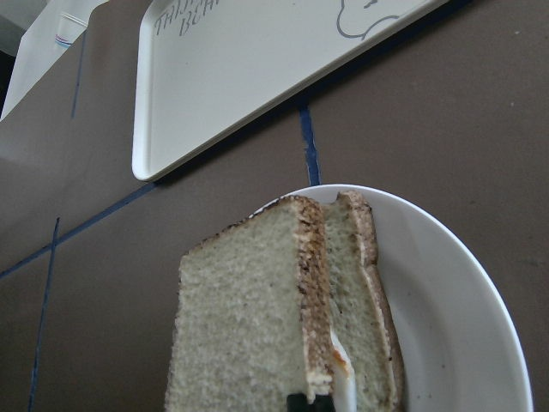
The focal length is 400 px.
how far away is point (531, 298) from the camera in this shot About 184mm from the camera.
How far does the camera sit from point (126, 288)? 396mm, roughly.
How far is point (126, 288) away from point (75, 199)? About 211mm, straight-line.
